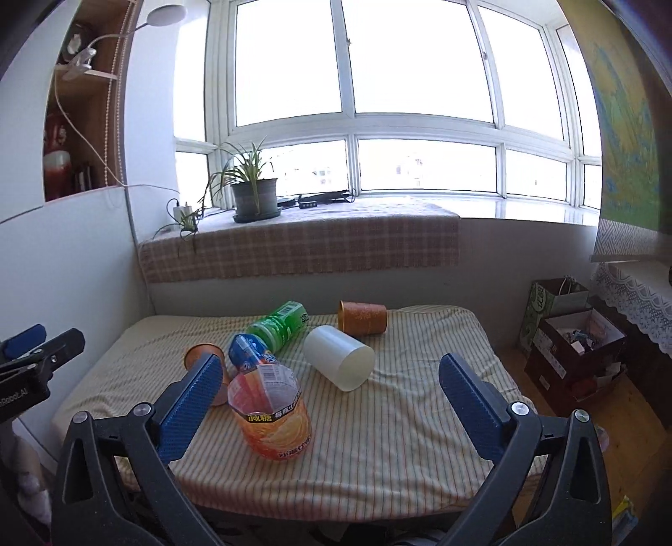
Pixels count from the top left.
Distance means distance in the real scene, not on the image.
> From the spot at (481, 237), how far is the spot at (339, 130)? A rough figure will do. Answer in a sentence.
I'd say 923 mm.
> From the spot at (191, 340), how far is the spot at (534, 332)? A rough figure will do. Answer in a sentence.
I'd say 933 mm.
> From the spot at (242, 284), how far is the spot at (468, 285)? A rough figure will do. Answer in a sentence.
I'd say 608 mm.
> Would you say the spot at (339, 130) lies more than 480 mm from where the camera is? True or false?
true
